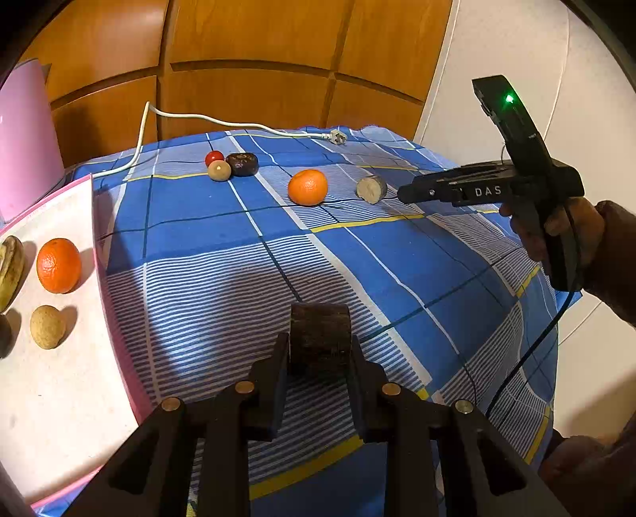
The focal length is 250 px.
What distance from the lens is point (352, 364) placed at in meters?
0.098

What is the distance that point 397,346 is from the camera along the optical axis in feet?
0.447

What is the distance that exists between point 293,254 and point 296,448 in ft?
0.429

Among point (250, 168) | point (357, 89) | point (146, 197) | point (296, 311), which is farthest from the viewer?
point (357, 89)

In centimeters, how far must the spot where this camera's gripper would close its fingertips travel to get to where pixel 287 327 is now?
1.7

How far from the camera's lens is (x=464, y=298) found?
0.590 ft

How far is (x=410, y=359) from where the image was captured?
131mm

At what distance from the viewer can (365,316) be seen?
148 millimetres

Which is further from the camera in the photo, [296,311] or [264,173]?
[264,173]

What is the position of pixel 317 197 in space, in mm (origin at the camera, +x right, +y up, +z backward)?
(2, 78, -230)

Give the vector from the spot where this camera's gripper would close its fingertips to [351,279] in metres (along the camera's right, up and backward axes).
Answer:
(0.025, 0.033, -0.040)

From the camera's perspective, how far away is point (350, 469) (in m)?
0.084

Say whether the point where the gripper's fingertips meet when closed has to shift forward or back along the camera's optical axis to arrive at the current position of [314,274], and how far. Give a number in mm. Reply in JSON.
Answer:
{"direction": "forward", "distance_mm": 38}

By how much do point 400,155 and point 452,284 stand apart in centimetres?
44.2

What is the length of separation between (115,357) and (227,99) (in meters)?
0.516

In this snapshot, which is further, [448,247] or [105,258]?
[448,247]

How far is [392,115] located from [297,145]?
0.421 metres

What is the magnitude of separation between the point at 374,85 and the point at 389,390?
717 millimetres

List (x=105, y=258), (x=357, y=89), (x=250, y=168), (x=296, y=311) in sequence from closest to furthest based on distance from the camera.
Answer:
(x=296, y=311)
(x=105, y=258)
(x=250, y=168)
(x=357, y=89)

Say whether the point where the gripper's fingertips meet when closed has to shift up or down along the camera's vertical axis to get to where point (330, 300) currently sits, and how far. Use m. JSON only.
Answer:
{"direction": "up", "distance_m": 0.020}

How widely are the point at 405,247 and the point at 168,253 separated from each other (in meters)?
0.202

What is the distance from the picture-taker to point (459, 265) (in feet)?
0.706

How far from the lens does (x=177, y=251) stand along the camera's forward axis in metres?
0.159

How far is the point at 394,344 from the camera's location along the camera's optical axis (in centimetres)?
13.6

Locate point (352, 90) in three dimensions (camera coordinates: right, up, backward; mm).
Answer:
(93, 481, -490)

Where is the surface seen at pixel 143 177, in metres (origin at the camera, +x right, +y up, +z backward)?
(-0.213, 0.124, -0.228)
